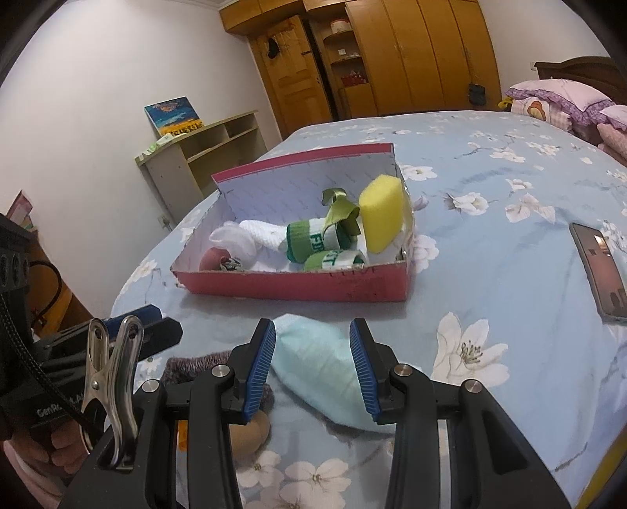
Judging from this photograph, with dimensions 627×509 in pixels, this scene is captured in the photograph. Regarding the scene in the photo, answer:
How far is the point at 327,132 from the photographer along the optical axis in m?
0.963

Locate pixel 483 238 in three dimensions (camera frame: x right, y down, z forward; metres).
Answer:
(0.190, -0.027, 0.221)

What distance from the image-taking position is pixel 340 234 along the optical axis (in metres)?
0.238

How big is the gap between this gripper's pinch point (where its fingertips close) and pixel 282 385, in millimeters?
87

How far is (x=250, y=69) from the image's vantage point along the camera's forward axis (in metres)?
2.408

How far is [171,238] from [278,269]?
31.7cm

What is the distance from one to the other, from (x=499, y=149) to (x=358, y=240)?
532 mm

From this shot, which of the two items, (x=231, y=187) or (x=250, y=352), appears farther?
(x=231, y=187)

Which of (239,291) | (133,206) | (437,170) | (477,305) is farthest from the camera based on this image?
(133,206)

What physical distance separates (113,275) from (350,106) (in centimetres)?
296.0

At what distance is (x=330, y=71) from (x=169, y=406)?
3.534m

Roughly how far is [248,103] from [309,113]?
0.870 m

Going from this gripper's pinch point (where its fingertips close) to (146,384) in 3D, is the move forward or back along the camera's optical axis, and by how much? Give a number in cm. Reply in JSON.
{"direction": "back", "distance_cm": 6.7}

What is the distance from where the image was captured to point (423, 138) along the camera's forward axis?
0.587 metres

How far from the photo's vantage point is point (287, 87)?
8.781ft

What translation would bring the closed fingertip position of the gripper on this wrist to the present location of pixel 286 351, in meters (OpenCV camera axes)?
(-0.023, 0.033, 0.051)

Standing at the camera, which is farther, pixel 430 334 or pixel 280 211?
pixel 280 211

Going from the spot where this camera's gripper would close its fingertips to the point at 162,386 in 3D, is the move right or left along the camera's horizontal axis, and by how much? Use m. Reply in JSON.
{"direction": "left", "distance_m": 0.055}

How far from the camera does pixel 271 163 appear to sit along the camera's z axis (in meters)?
0.312

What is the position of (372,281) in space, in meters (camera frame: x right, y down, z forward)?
(0.048, 0.015, 0.196)

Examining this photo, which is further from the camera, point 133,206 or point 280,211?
point 133,206

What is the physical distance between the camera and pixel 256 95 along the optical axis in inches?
102.09

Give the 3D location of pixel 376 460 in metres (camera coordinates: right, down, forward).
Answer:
(0.040, 0.129, 0.114)

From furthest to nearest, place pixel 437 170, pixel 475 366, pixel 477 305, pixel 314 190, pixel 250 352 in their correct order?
1. pixel 437 170
2. pixel 314 190
3. pixel 477 305
4. pixel 475 366
5. pixel 250 352

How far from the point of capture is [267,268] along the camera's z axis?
28.8 cm

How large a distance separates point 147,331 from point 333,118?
11.071ft

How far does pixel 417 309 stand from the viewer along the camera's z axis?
0.633ft
